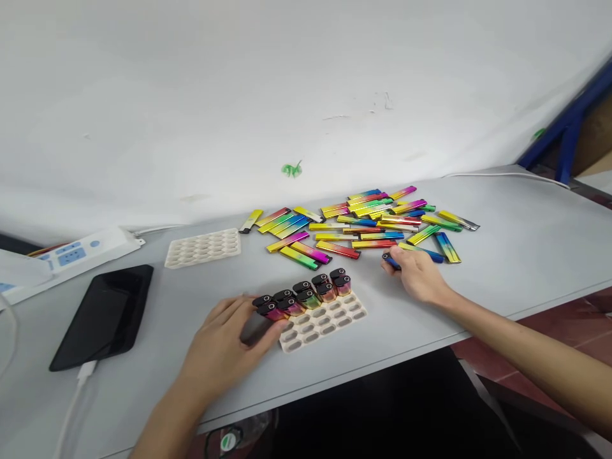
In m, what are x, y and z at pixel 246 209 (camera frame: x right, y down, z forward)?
(-0.121, -0.057, 0.470)

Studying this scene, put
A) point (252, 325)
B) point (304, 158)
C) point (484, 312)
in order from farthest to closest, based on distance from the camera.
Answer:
point (304, 158)
point (252, 325)
point (484, 312)

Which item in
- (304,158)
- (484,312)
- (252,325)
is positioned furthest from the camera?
(304,158)

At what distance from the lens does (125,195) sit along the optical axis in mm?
433

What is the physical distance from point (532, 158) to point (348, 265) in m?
0.655

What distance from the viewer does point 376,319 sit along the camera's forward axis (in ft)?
0.853

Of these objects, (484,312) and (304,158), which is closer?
(484,312)

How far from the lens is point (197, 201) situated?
0.441 meters

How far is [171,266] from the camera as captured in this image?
1.300 feet

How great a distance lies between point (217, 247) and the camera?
40.3cm

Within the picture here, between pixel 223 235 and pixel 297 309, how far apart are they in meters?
0.238

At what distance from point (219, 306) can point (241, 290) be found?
0.202ft

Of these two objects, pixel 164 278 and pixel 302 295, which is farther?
pixel 164 278

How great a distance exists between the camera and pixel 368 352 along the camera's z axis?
0.237 metres

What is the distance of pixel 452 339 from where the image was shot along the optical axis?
22.9cm

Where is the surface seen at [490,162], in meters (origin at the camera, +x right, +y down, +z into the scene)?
(0.506, -0.248, 0.474)

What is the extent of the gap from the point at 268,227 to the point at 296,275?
0.473 ft

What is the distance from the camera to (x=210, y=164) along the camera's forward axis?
1.264ft

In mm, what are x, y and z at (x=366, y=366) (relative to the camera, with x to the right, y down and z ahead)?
(73, 216, 232)

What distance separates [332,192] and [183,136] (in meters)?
0.277

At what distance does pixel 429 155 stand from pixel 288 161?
0.318 metres

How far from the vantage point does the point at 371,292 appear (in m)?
0.298

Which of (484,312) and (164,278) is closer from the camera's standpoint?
(484,312)
